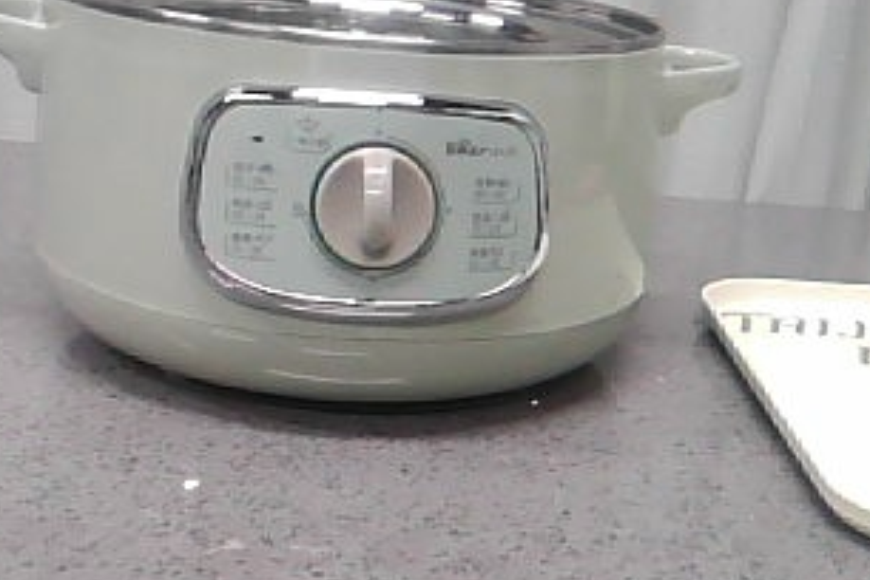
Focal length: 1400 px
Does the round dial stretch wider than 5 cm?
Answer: no
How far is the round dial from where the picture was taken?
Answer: approx. 43.7 cm
